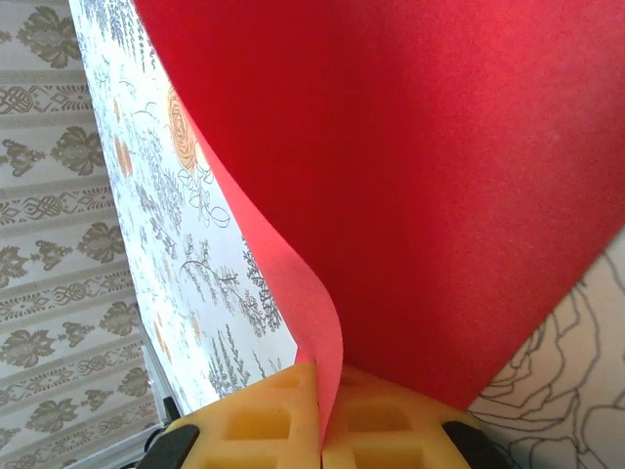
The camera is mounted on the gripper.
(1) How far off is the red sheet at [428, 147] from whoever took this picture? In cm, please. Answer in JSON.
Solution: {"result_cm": 5.8}
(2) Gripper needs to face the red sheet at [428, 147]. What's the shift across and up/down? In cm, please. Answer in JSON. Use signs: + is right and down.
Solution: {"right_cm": 1.6, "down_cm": -5.9}
